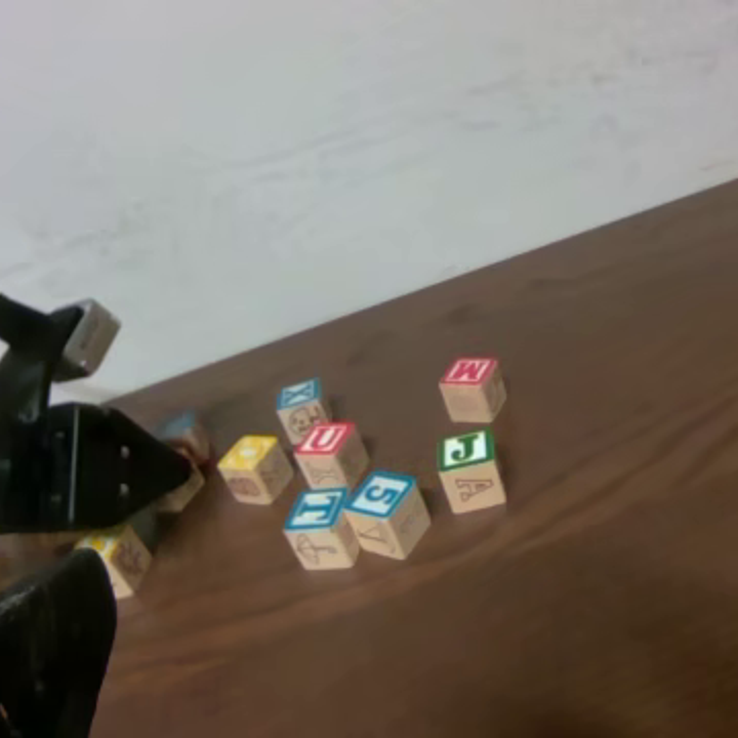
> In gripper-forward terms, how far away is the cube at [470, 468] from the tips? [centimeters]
21.9
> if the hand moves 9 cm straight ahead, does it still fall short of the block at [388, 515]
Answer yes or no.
yes
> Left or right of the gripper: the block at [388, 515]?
left
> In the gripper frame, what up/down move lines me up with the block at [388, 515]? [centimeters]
down by 13.1
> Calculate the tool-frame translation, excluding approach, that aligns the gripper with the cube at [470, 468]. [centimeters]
right by 1.5, then down by 11.9
